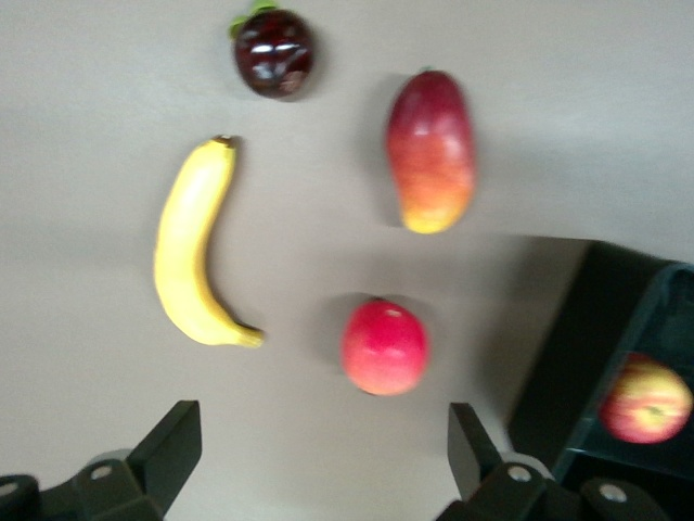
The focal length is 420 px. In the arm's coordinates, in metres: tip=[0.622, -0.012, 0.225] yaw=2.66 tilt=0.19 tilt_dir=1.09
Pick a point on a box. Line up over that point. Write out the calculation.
Box: pixel (572, 364)
Where the gripper would land: (338, 264)
Gap right in the picture ~ 0.200 m
Gap up in the picture ~ -0.078 m
Picture right, in the arm's axes = (cos(yaw), sin(yaw)) = (cos(2.66), sin(2.66)) = (-0.886, 0.463)
Picture up, in the arm's axes = (-sin(yaw), cos(yaw)) = (-0.463, -0.886)
Move = gap right * picture right + gap up * picture up = 0.200 * (-0.886, 0.463) + (-0.078) * (-0.463, -0.886) = (-0.141, 0.162) m
New position = tip + move = (0.622, -0.012) + (-0.141, 0.162) = (0.481, 0.150) m
Distance to move = sqrt((-0.141)**2 + 0.162**2) = 0.215 m
Already lined up (within 0.02 m)? 0.215 >= 0.02, so no
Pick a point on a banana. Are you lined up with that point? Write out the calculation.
Banana: pixel (193, 245)
Where the gripper would land: (338, 264)
Gap right in the picture ~ -0.120 m
Gap up in the picture ~ 0.026 m
Picture right, in the arm's axes = (cos(yaw), sin(yaw)) = (cos(2.66), sin(2.66)) = (-0.886, 0.463)
Picture up, in the arm's axes = (-sin(yaw), cos(yaw)) = (-0.463, -0.886)
Move = gap right * picture right + gap up * picture up = -0.120 * (-0.886, 0.463) + 0.026 * (-0.463, -0.886) = (0.094, -0.079) m
New position = tip + move = (0.622, -0.012) + (0.094, -0.079) = (0.716, -0.091) m
Distance to move = sqrt(0.094**2 + (-0.079)**2) = 0.123 m
Lined up (within 0.02 m)? 0.123 >= 0.02, so no
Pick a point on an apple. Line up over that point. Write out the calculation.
Apple: pixel (646, 398)
Where the gripper would land: (338, 264)
Gap right in the picture ~ 0.263 m
Gap up in the picture ~ -0.108 m
Picture right, in the arm's axes = (cos(yaw), sin(yaw)) = (cos(2.66), sin(2.66)) = (-0.886, 0.463)
Picture up, in the arm's axes = (-sin(yaw), cos(yaw)) = (-0.463, -0.886)
Move = gap right * picture right + gap up * picture up = 0.263 * (-0.886, 0.463) + (-0.108) * (-0.463, -0.886) = (-0.183, 0.217) m
New position = tip + move = (0.622, -0.012) + (-0.183, 0.217) = (0.439, 0.205) m
Distance to move = sqrt((-0.183)**2 + 0.217**2) = 0.284 m
Already lined up (within 0.02 m)? 0.284 >= 0.02, so no
